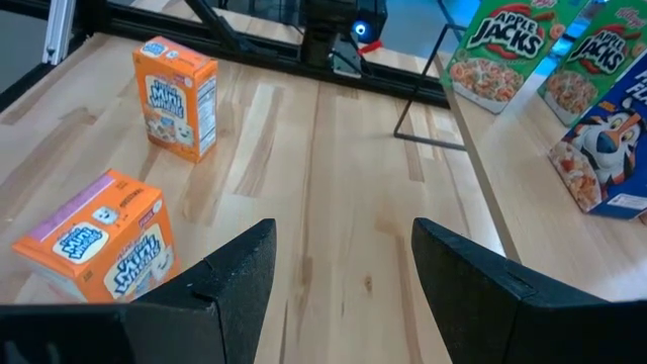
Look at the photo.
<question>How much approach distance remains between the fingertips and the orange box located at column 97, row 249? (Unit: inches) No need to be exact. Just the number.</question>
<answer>3</answer>
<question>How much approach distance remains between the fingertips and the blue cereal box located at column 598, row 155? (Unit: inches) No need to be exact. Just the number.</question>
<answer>6</answer>
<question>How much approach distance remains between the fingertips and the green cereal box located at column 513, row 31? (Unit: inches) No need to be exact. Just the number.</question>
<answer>9</answer>
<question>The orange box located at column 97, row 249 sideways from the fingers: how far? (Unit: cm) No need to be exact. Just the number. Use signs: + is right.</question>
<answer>-14</answer>
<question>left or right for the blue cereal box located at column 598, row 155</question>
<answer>right</answer>
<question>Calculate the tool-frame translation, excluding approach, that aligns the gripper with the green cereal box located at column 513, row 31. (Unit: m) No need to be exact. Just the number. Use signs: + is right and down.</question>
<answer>0.17, -0.08</answer>
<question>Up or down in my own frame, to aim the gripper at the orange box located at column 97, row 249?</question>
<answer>down</answer>
